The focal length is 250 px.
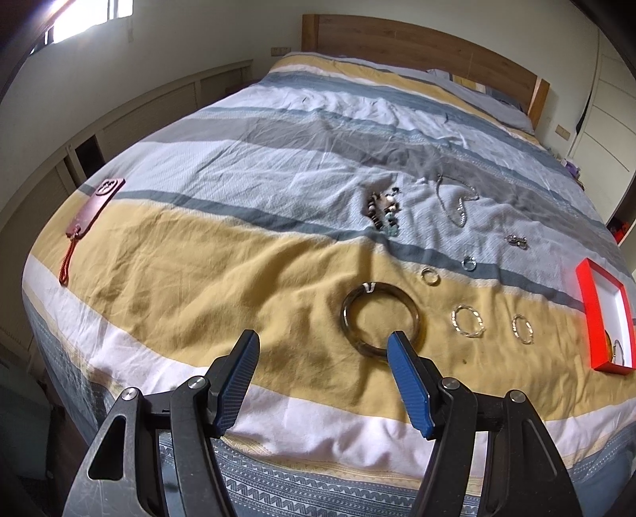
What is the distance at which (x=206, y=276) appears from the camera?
0.235m

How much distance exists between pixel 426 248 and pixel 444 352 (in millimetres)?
130

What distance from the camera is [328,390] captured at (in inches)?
7.15

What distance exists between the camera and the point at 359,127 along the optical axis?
0.503 meters

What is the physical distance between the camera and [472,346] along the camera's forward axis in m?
0.197

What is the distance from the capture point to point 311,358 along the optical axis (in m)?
0.192

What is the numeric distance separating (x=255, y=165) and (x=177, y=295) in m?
0.247

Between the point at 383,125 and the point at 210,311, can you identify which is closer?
the point at 210,311

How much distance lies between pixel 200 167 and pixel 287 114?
0.318 meters

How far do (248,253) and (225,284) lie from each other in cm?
4.4

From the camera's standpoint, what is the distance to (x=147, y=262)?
234 millimetres

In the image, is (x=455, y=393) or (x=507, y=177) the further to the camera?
(x=507, y=177)

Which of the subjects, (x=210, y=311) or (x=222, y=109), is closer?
(x=210, y=311)

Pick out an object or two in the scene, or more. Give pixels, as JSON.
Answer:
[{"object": "necklace", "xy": [457, 203]}, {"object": "silver ring", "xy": [468, 263]}, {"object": "small ring", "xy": [430, 275]}, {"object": "large bangle", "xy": [381, 318]}, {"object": "reddish tag", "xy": [95, 209]}]

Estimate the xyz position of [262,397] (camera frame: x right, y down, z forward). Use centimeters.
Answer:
(-4.7, 9.8, 16.8)

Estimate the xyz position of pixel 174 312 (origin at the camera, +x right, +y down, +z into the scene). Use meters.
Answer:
(-0.146, 0.041, 0.207)

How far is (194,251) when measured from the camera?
249 mm

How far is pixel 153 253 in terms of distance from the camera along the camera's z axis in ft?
0.793
